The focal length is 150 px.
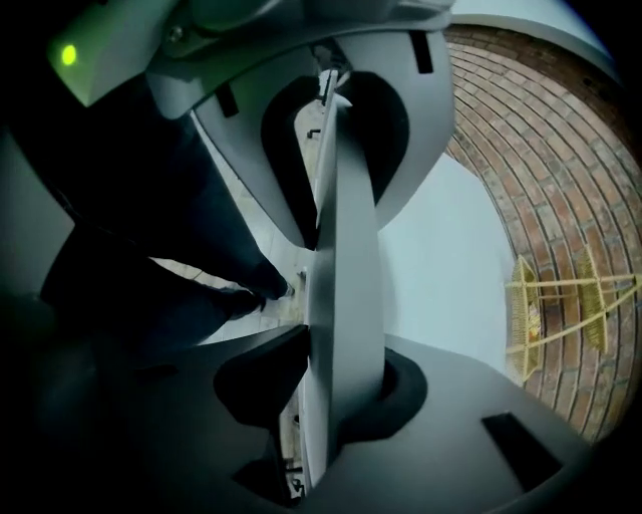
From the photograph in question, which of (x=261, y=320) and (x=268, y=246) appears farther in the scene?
(x=268, y=246)

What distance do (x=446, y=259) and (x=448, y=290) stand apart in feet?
0.16

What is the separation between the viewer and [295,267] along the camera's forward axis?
36.61 inches

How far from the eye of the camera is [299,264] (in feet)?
3.08

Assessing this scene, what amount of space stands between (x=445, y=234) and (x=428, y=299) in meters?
0.12

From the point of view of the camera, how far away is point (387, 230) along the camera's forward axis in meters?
0.18

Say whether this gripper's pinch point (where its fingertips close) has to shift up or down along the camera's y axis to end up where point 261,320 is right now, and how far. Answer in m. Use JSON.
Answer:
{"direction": "down", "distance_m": 0.335}

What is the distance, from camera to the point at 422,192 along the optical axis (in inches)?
9.19

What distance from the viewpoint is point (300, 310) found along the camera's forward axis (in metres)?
0.84

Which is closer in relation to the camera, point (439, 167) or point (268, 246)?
point (439, 167)

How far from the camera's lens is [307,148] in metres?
1.34

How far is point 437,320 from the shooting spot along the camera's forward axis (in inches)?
6.04

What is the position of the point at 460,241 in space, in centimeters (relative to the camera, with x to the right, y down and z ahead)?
(24.8, -2.1, 21.5)

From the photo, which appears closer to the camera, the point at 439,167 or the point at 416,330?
the point at 416,330

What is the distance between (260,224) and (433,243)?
1017 millimetres

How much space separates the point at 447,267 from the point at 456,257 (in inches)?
1.48

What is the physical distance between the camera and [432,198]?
0.774 ft

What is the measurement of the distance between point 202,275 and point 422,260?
114.0 centimetres

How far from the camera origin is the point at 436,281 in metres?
0.17

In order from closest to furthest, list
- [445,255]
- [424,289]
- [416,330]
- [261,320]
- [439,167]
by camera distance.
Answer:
[416,330] → [424,289] → [445,255] → [439,167] → [261,320]

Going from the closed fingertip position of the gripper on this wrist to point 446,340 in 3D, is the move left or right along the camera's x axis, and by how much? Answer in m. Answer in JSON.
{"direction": "right", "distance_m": 0.167}

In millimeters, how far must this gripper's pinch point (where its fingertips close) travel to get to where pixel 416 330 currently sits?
125

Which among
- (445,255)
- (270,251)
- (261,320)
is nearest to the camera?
(445,255)

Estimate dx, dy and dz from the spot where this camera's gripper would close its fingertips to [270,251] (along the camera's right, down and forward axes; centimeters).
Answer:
(-32.1, -6.3, 83.9)

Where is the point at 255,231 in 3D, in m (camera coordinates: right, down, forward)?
(-0.450, -0.147, 0.980)

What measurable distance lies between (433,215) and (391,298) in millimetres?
173

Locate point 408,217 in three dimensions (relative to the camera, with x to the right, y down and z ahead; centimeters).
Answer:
(12.6, -5.2, 20.0)
